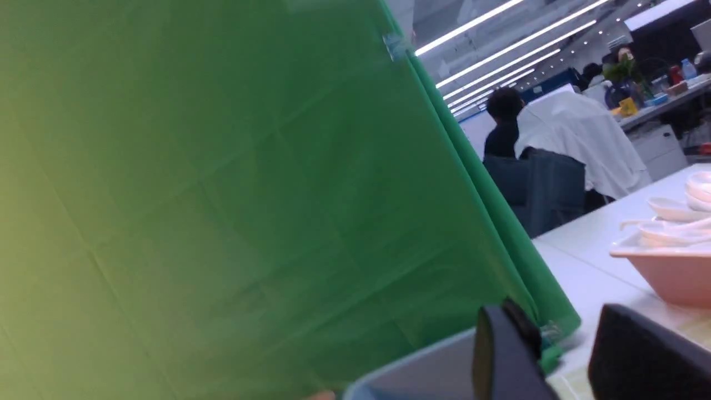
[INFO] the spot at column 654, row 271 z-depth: 61.6 cm.
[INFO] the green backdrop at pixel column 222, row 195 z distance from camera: 67.5 cm.
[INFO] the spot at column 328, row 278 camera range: 68.0 cm.
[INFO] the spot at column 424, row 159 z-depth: 64.5 cm.
